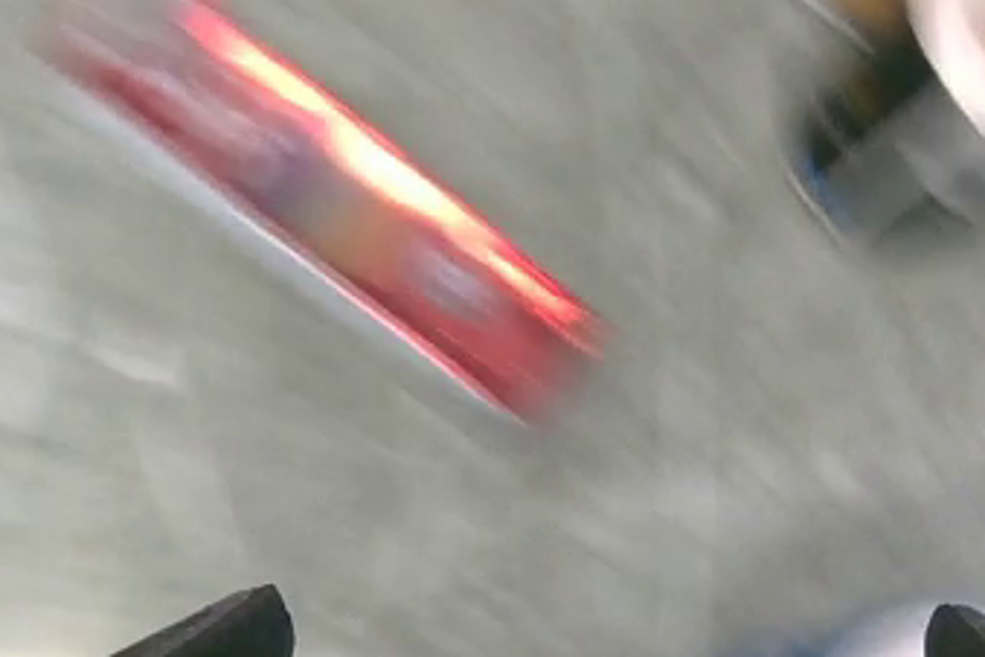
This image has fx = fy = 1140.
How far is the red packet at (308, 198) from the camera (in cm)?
41.8
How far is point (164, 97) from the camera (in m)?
0.39
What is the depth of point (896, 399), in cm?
50.8
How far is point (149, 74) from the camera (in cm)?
38.5
